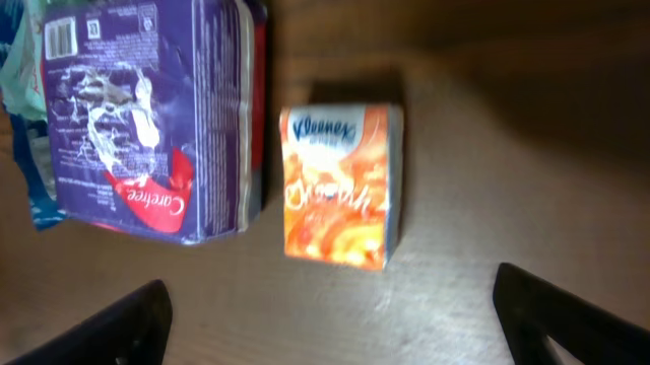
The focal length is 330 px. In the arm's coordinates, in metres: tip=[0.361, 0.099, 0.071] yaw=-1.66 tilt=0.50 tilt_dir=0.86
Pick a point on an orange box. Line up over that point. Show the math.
Orange box: at (341, 138)
Going straight down, the gripper lands at: (375, 242)
Gap right in the picture ≈ -0.015 m
Gap up in the picture ≈ 0.047 m
Picture right, in the arm's axes = (cos(yaw), sin(yaw)) = (cos(-1.66), sin(-1.66)) = (-0.089, -0.996)
Picture up, in the arm's axes = (-sin(yaw), cos(yaw)) = (0.996, -0.089)
Move = gap right × picture right + gap up × picture up = -0.015 × (-0.089, -0.996) + 0.047 × (0.996, -0.089) = (0.048, 0.011) m
Target = tip + move = (0.361, 0.099) + (0.048, 0.011) = (0.409, 0.110) m
Distance to move = √(0.048² + 0.011²) = 0.049 m
Lined up to begin with (within 0.02 m)? 0.049 ≥ 0.02, so no
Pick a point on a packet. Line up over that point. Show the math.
Packet: at (154, 61)
Going straight down, the gripper lands at: (375, 242)
Gap right in the picture ≈ -0.093 m
Gap up in the picture ≈ 0.080 m
Picture right, in the arm's axes = (cos(yaw), sin(yaw)) = (cos(-1.66), sin(-1.66)) = (-0.089, -0.996)
Picture up, in the arm's axes = (-sin(yaw), cos(yaw)) = (0.996, -0.089)
Move = gap right × picture right + gap up × picture up = -0.093 × (-0.089, -0.996) + 0.080 × (0.996, -0.089) = (0.088, 0.086) m
Target = tip + move = (0.361, 0.099) + (0.088, 0.086) = (0.449, 0.185) m
Distance to move = √(0.088² + 0.086²) = 0.123 m
Lined up to begin with (within 0.02 m)? 0.123 ≥ 0.02, so no
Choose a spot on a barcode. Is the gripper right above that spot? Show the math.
Barcode: at (59, 28)
Going straight down, the gripper lands at: (375, 242)
Gap right in the picture ≈ -0.163 m
Gap up in the picture ≈ 0.103 m
Picture right, in the arm's axes = (cos(yaw), sin(yaw)) = (cos(-1.66), sin(-1.66)) = (-0.089, -0.996)
Picture up, in the arm's axes = (-sin(yaw), cos(yaw)) = (0.996, -0.089)
Move = gap right × picture right + gap up × picture up = -0.163 × (-0.089, -0.996) + 0.103 × (0.996, -0.089) = (0.117, 0.153) m
Target = tip + move = (0.361, 0.099) + (0.117, 0.153) = (0.478, 0.252) m
Distance to move = √(0.117² + 0.153²) = 0.193 m
Lined up (within 0.02 m)? 0.193 ≥ 0.02, so no
